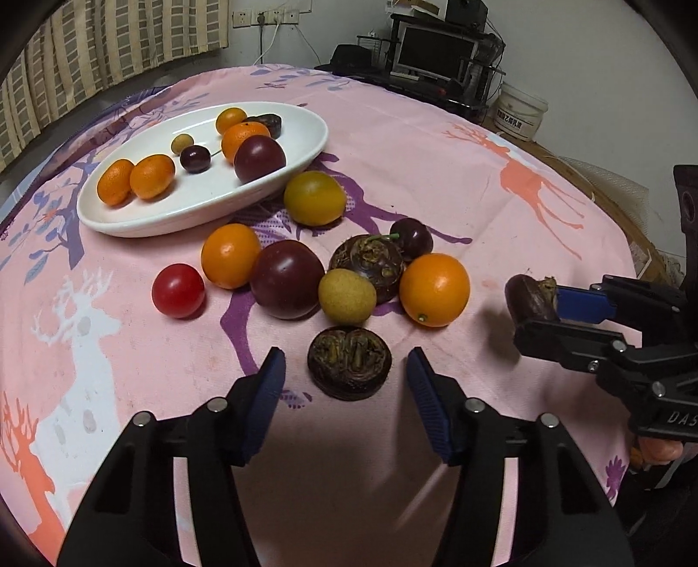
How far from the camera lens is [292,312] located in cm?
12.5

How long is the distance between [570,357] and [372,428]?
0.091 metres

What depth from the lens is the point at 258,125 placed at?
19.7 centimetres

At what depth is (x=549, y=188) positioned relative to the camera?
0.880 feet

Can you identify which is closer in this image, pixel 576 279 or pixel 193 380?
pixel 193 380

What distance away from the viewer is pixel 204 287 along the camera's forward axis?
0.131 meters

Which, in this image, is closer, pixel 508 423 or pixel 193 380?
pixel 508 423

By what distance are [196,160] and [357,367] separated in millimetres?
220

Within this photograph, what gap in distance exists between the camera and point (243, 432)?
66 mm

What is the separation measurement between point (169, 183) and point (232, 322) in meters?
0.142

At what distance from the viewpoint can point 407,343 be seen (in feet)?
0.439

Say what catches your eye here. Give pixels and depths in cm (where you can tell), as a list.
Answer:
- cherry (410, 239): 15.2 cm
- big dark plum (287, 279): 11.8 cm
- yellow-brown longan (347, 297): 11.3 cm
- white oval plate (131, 218)
- red tomato (178, 290): 11.7 cm

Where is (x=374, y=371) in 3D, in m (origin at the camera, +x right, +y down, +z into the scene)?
(0.012, 0.035, 0.107)

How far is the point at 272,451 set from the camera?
97mm

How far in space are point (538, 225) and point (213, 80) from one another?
0.712 metres

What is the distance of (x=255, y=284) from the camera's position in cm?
12.0

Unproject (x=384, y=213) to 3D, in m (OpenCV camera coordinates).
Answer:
(0.029, -0.055, 0.196)

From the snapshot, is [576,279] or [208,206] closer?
[208,206]
